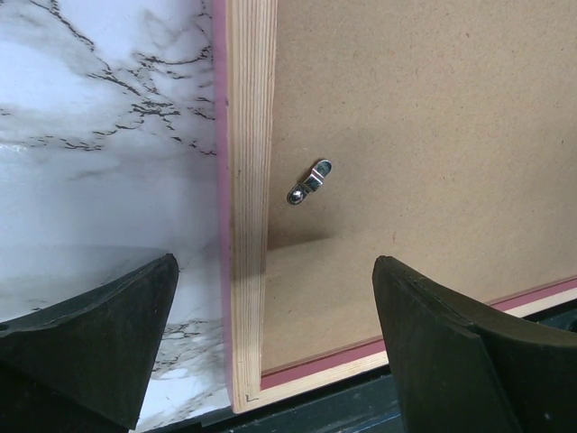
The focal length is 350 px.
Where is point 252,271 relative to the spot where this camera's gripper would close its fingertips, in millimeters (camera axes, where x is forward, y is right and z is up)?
(6, -10, -4)

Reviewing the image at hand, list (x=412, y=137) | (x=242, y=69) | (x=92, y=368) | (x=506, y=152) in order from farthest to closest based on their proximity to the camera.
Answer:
(x=506, y=152) → (x=412, y=137) → (x=242, y=69) → (x=92, y=368)

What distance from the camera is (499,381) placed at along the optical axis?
0.202 feet

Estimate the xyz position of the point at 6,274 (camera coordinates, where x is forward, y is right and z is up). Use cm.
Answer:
(12.8, -10.4, -2.0)

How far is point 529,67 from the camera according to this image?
171 mm

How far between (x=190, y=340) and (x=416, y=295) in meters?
0.125

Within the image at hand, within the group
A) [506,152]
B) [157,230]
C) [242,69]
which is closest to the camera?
[242,69]

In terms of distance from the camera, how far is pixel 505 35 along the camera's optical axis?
0.157 m

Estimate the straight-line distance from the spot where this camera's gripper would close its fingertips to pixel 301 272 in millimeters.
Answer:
33

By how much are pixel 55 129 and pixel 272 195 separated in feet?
0.263

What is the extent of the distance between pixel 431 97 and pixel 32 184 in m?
0.161

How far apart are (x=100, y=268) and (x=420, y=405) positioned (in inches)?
4.92

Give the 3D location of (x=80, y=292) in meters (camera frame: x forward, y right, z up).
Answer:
(0.143, -0.086, -0.029)

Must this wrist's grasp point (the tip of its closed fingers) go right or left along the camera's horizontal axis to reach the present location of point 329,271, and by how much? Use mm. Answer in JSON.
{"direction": "right", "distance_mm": 27}

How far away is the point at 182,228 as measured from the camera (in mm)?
146

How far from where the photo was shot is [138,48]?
0.109 m

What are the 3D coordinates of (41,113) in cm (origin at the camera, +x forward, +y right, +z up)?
(10.8, -7.7, 3.3)

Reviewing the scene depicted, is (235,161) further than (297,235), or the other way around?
(297,235)

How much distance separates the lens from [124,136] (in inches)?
4.73

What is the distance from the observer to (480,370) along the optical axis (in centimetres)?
6.7

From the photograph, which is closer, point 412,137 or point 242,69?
point 242,69

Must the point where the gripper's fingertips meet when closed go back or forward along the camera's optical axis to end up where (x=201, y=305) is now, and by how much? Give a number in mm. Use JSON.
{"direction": "forward", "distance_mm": 21}

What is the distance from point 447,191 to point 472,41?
7.4 cm

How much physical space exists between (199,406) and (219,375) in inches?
1.04

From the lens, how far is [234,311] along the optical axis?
162mm

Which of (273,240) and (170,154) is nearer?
(170,154)

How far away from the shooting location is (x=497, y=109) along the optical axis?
0.176 meters
